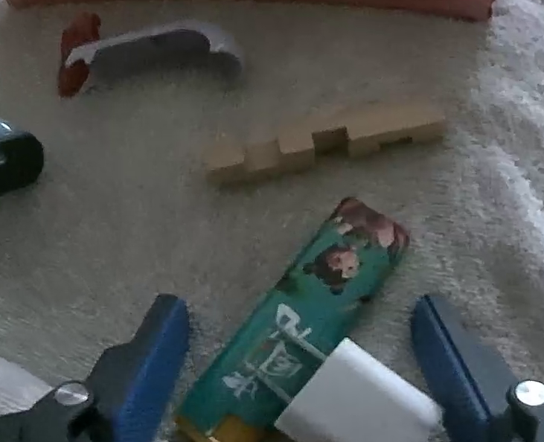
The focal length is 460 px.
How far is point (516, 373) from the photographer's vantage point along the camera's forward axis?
0.105m

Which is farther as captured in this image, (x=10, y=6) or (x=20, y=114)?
(x=10, y=6)

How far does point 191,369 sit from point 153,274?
3.1cm

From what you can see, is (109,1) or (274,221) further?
(109,1)

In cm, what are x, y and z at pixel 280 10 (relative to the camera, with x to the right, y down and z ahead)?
(0.3, -9.2, 18.5)

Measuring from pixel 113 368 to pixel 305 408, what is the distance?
0.133 feet

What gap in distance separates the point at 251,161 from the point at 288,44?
63 mm

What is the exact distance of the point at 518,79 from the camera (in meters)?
0.151

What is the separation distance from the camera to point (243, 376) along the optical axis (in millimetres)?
107

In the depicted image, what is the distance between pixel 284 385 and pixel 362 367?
2.3cm

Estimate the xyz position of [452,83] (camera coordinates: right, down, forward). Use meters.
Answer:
(0.066, -0.050, 0.153)

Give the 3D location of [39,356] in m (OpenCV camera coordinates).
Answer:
(-0.072, 0.043, 0.125)

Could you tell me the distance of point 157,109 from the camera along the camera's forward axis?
0.166 m

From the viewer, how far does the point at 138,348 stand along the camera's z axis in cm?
9.5

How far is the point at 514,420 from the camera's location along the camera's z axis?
7.0cm

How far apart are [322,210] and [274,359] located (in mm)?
49

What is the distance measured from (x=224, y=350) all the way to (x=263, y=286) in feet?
0.076

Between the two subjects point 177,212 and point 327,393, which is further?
point 177,212

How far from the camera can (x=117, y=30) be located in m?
0.196

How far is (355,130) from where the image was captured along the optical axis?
137 mm

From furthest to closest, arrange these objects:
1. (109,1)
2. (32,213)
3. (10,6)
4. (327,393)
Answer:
(10,6) → (109,1) → (32,213) → (327,393)

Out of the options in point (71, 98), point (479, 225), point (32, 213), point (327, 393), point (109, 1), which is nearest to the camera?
point (327, 393)

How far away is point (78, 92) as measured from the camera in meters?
0.179
